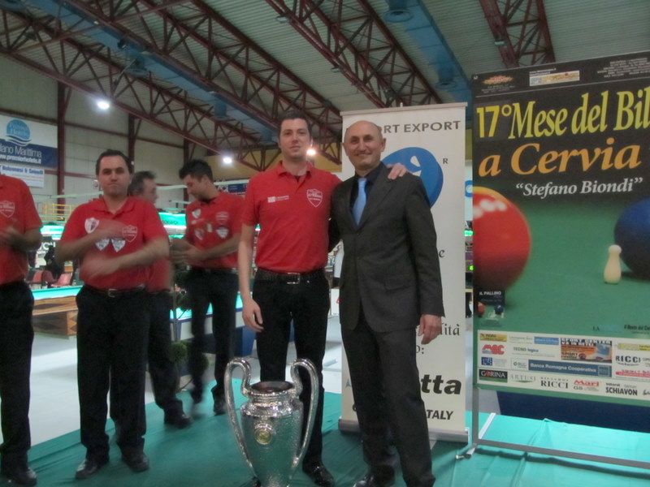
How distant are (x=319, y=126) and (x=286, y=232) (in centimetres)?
1380

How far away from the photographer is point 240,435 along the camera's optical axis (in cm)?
214

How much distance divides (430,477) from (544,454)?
2.87 ft

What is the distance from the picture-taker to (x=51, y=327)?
7.01 m

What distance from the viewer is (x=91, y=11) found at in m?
8.84

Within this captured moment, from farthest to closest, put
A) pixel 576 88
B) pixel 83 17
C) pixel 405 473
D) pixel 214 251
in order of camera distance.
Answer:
pixel 83 17, pixel 214 251, pixel 576 88, pixel 405 473

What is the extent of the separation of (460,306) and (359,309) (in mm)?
828

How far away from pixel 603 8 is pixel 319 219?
28.4ft

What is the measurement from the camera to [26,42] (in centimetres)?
1228

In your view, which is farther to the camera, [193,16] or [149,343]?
[193,16]

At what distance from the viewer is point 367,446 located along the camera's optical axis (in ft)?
7.36

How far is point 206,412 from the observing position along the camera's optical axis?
10.8 feet

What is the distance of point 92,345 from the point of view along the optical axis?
241 cm

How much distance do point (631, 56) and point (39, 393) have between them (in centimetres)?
441

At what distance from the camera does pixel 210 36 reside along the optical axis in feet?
34.4

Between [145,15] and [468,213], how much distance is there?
23.2 ft

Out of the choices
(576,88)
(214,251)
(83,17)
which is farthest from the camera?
(83,17)

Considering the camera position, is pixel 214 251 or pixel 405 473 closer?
pixel 405 473

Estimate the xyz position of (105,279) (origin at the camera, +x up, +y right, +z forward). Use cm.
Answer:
(-15, -94, 236)

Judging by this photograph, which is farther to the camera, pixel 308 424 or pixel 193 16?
pixel 193 16

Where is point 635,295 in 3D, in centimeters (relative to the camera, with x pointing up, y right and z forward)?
(-22, 133, 236)

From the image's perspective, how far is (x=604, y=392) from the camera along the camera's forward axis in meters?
2.44

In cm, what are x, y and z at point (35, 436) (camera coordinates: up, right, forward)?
(-114, -171, 324)
